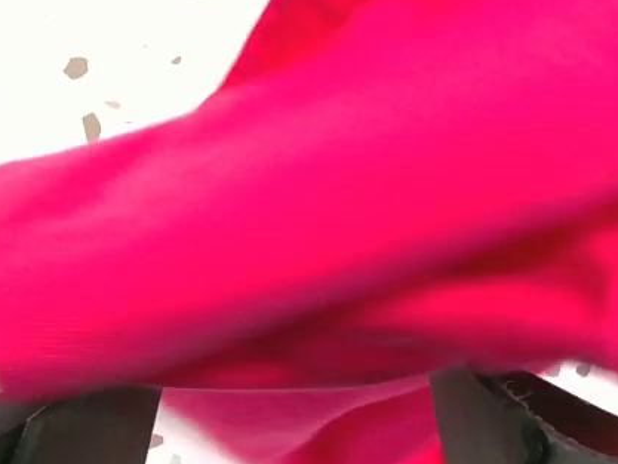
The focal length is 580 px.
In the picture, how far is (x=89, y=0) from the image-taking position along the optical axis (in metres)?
0.399

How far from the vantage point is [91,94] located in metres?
0.380

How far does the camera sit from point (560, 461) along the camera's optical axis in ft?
0.222

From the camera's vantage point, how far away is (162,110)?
1.294ft

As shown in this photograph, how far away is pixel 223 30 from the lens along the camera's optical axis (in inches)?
16.92

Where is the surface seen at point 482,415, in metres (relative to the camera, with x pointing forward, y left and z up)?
(0.099, -0.030, -0.032)

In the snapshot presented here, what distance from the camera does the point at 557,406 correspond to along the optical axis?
86 mm

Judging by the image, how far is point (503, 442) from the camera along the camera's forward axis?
8.9 cm

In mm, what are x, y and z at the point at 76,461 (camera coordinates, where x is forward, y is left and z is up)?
(95, 38, -38)

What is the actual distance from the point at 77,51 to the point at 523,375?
0.371 metres

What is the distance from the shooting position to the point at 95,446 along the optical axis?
103 millimetres

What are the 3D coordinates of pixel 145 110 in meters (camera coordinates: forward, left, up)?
(0.390, 0.109, 0.081)

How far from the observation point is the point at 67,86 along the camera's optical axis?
376 mm
